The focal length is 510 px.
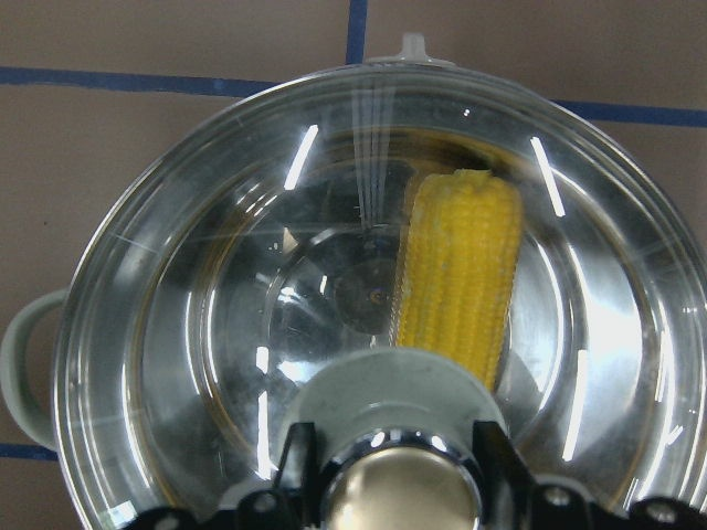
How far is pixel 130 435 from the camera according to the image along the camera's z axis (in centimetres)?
20.2

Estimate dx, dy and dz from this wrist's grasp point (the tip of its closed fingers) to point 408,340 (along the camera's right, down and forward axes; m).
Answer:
(0.012, -0.023, 0.082)

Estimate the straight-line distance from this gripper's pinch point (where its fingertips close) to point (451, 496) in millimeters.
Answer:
32

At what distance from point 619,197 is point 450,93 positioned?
0.07m

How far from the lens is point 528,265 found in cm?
26.0

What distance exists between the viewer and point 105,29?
297 millimetres

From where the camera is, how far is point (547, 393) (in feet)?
0.89

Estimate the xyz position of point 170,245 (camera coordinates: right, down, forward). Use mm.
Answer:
(-74, -6, 199)

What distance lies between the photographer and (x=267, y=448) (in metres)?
0.27

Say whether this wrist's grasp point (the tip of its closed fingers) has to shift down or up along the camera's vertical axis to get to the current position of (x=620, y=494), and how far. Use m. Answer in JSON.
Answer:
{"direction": "down", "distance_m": 0.039}

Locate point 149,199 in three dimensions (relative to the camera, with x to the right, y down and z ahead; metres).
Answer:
(-0.079, -0.023, 0.192)

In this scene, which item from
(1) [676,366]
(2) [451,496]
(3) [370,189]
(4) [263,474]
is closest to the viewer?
(2) [451,496]

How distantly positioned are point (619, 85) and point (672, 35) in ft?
0.13

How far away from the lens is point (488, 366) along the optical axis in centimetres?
23.5

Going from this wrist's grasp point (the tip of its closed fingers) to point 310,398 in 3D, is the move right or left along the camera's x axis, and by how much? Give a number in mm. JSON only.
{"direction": "left", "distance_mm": 26}

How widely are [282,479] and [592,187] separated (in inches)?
6.00

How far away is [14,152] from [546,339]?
328 mm

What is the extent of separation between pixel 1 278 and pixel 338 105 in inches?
10.16

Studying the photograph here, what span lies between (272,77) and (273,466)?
0.700 ft

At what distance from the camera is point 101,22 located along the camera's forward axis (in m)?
0.30

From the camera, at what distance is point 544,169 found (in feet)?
0.66

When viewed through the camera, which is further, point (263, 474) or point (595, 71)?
point (595, 71)

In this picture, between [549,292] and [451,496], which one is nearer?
[451,496]

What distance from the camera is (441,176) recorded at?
23.1 cm

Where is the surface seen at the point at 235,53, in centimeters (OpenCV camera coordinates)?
(-7.3, -12.2, 29.8)

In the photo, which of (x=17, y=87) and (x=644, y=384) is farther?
(x=17, y=87)

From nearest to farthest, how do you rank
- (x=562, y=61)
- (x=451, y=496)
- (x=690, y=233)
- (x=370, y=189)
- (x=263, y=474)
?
(x=451, y=496)
(x=690, y=233)
(x=370, y=189)
(x=263, y=474)
(x=562, y=61)
